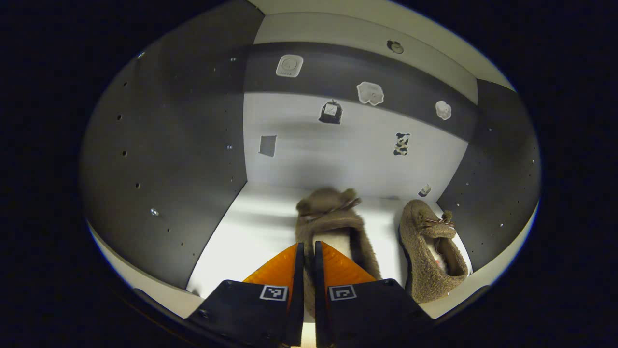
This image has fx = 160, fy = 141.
The white shelf at pixel [241, 232] closer than 40cm to the lens? Write 1 for yes and 0 for no.
=> 1
the depth at the point at [209, 276]?
=> 14.1cm
How far does the camera sit from the point at [247, 79]?
=> 19.8cm
Distance of the point at [238, 262] from the lens?
=> 17.8cm
Work out how far the point at [180, 139] is from the camera's viewpoint.
=> 11.6cm
Report the depth value at the point at [191, 173].
=> 14.8cm
Is the gap between the camera and the point at [250, 257] smaller than 9cm? Write 1 for yes and 0 for no.
=> 0
From this vantage point, how far off is the point at [209, 253]?
=> 17.3cm
